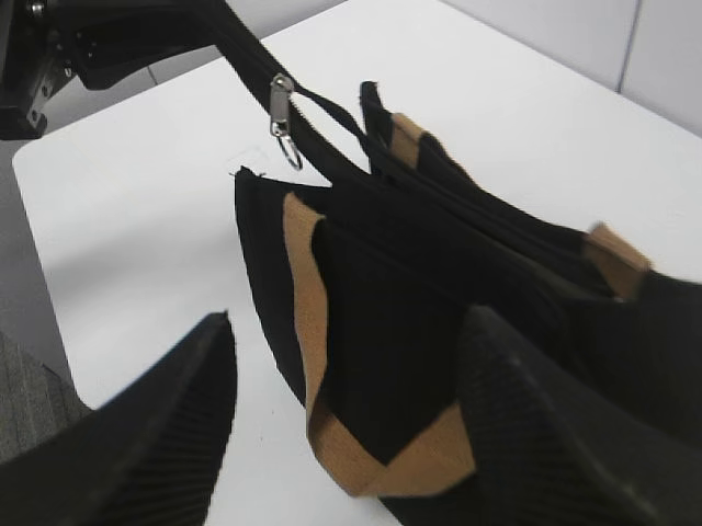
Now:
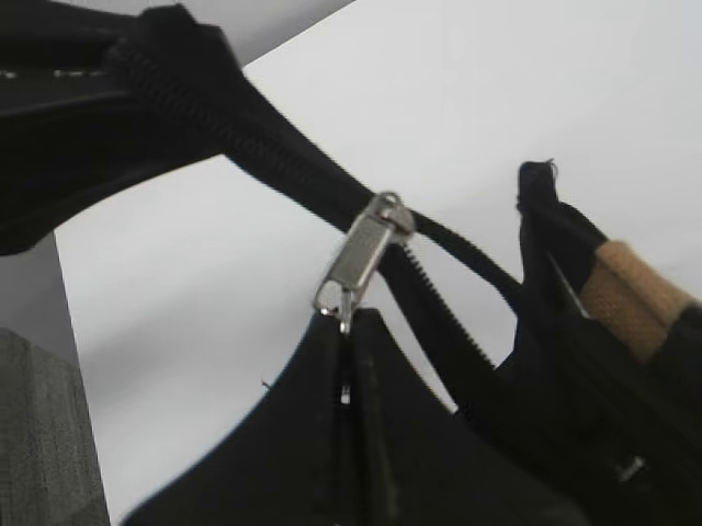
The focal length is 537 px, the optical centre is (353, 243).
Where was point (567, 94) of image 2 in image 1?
[432, 103]
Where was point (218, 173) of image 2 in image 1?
[176, 147]
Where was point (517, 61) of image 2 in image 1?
[402, 81]
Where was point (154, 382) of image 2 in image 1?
[121, 284]
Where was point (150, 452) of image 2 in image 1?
[118, 327]
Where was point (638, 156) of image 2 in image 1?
[471, 140]
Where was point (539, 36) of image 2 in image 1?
[418, 66]
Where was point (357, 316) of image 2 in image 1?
on the gripper
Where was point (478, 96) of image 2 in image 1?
hidden
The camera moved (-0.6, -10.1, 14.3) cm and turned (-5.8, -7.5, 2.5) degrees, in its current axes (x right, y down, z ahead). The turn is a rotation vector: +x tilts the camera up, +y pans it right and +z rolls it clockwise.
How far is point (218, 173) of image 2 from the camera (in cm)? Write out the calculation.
In image 1: (176, 147)
Lens distortion: small
With the camera's turn undone = (176, 147) rotated by (5.8, 7.5, -2.5) degrees = (243, 100)
Shift in y = 100 − 173 = -73 px
Pixels from centre = 100 − 243 = -143 px
Depth = (focal length × move down − pixels from centre × move ahead) ÷ shift = (537 × (-10.1) − (-143) × 14.3) ÷ (-73) = (-5423.7 − (-2044.9)) ÷ (-73) = -3378.8 ÷ (-73) = 46.3 cm
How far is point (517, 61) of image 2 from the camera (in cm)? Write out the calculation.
In image 1: (402, 81)
Lens distortion: small
With the camera's turn undone = (402, 81) rotated by (5.8, 7.5, -2.5) degrees = (469, 12)
Shift in y = 12 − 61 = -49 px
Pixels from centre = 12 − 243 = -231 px
Depth = (focal length × move down − pixels from centre × move ahead) ÷ shift = (537 × (-10.1) − (-231) × 14.3) ÷ (-49) = (-5423.7 − (-3303.3)) ÷ (-49) = -2120.4 ÷ (-49) = 43.3 cm
